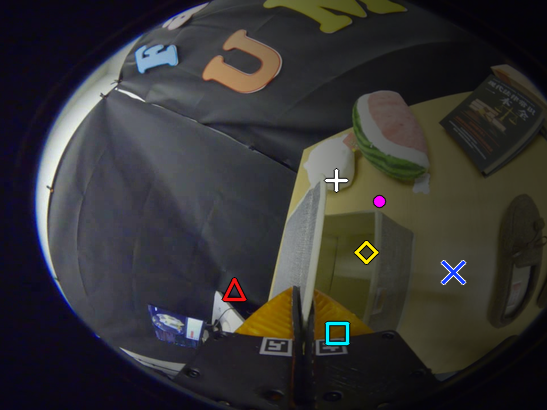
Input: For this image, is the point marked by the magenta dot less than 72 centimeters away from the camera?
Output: yep
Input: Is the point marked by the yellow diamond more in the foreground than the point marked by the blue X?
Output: nope
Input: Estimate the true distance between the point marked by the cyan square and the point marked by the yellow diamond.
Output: approx. 32.3 centimeters
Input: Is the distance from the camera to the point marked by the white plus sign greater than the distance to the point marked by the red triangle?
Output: nope
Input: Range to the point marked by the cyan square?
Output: approx. 7.1 centimeters
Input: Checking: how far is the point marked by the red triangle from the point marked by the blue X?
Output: approx. 116.8 centimeters
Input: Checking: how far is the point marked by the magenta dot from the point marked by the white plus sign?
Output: approx. 12.6 centimeters
